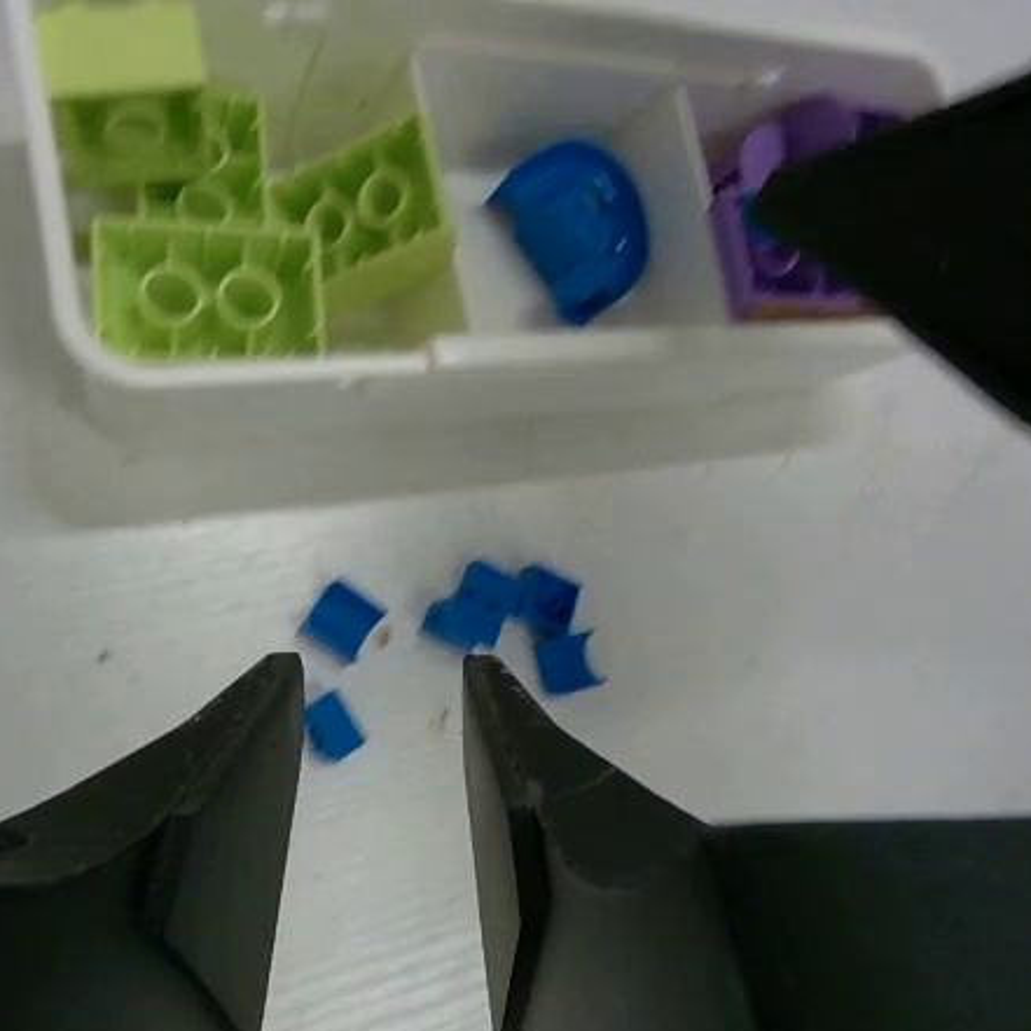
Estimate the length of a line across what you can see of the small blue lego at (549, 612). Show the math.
Actual size ≈ 1.9 cm
Edge pixels: (549, 569), (549, 637)
Size in the image = 637 - 569 = 68 px
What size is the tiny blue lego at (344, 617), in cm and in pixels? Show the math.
Actual size ≈ 1.6 cm
Edge pixels: (324, 648), (359, 595)
Size in the image = √((359 - 324)² + (648 - 595)²) = 64 px
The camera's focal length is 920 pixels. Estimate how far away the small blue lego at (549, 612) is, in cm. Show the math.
Depth = focal length · actual size / size in the image = 920 · 1.9 / 68 = 25.7 cm
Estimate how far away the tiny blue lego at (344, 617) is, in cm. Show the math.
Depth = focal length · actual size / size in the image = 920 · 1.6 / 64 = 23.0 cm
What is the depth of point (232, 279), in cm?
19.5
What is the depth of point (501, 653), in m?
0.256
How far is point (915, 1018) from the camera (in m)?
0.030
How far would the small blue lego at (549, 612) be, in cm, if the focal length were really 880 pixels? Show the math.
Depth = focal length · actual size / size in the image = 880 · 1.9 / 68 = 24.6 cm
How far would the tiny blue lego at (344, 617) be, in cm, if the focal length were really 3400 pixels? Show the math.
Depth = focal length · actual size / size in the image = 3400 · 1.6 / 64 = 85.0 cm
